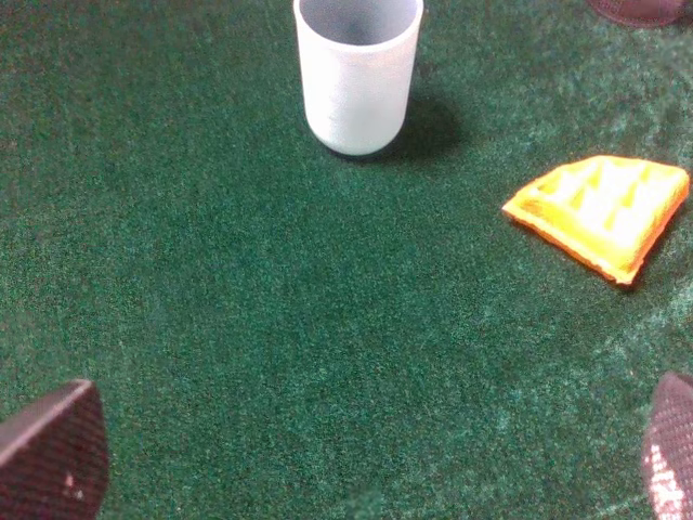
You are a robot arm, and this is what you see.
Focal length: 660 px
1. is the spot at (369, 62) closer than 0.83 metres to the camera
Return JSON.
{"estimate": true}
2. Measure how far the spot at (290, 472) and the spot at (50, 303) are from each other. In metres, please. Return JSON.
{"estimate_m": 0.177}
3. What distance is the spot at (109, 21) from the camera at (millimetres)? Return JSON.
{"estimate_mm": 509}
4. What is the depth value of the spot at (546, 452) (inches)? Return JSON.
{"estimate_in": 14.3}
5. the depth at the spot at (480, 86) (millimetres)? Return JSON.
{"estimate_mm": 485}
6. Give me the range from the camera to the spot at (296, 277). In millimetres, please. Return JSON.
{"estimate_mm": 408}
